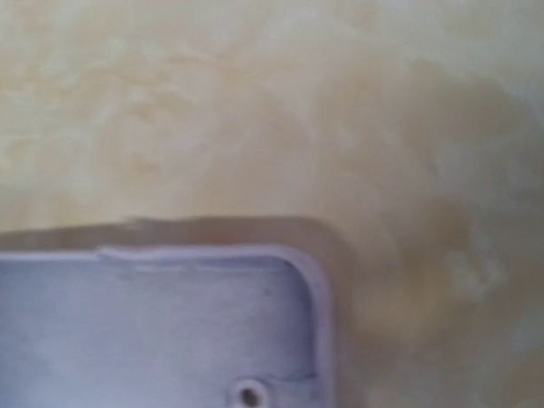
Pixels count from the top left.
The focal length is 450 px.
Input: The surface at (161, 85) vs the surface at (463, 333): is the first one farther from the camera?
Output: yes
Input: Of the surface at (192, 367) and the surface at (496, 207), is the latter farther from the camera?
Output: no
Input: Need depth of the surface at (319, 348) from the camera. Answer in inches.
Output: 4.8
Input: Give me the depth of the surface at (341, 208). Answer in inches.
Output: 4.8
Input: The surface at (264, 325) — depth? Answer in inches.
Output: 5.0
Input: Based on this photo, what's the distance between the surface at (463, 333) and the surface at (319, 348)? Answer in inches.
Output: 1.5
